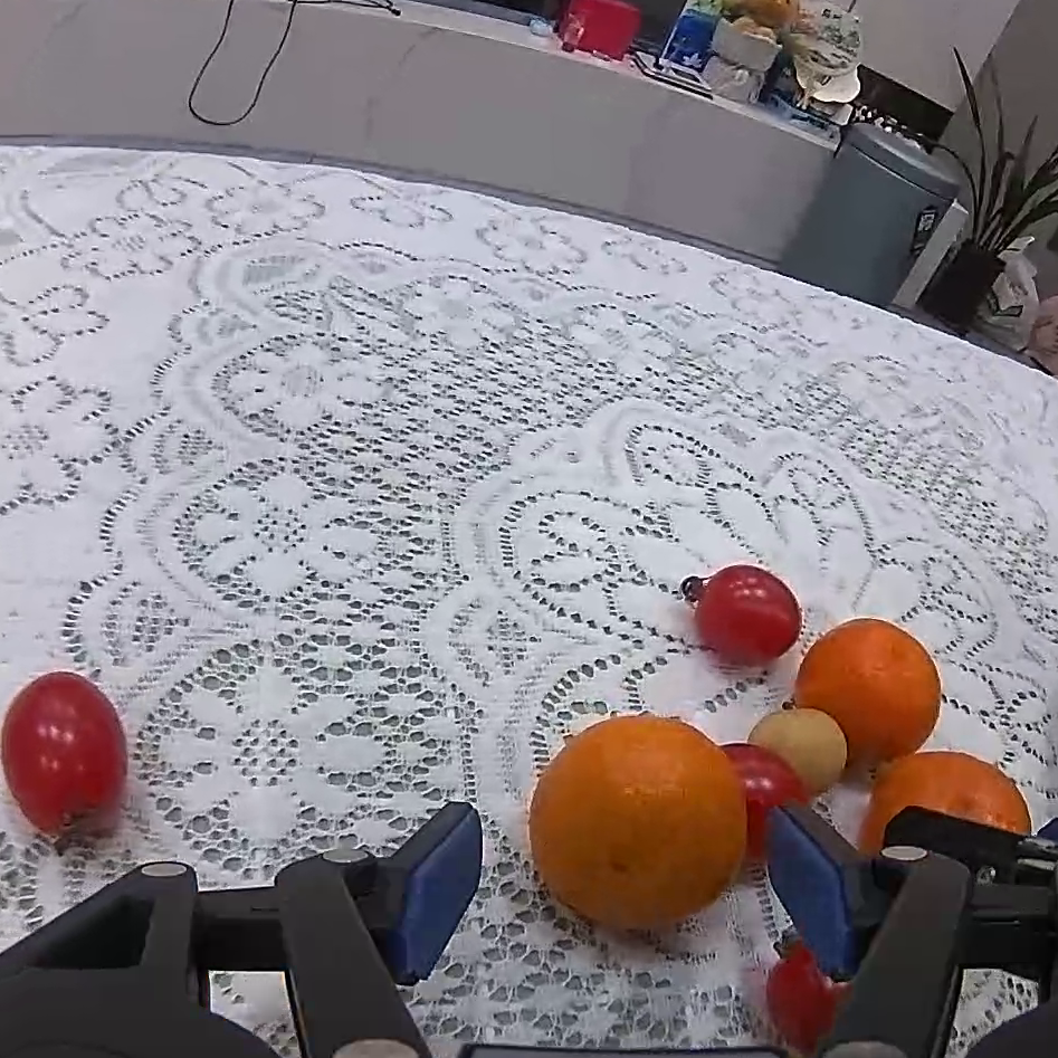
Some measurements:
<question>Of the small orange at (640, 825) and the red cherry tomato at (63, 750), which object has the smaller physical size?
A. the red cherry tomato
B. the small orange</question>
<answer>A. the red cherry tomato</answer>
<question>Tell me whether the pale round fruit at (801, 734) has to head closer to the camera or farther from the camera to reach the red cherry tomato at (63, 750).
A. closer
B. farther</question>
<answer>A. closer</answer>
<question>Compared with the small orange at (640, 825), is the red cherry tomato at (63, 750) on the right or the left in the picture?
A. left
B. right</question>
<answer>A. left</answer>
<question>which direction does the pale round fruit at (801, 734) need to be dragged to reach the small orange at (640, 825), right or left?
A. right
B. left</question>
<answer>B. left</answer>
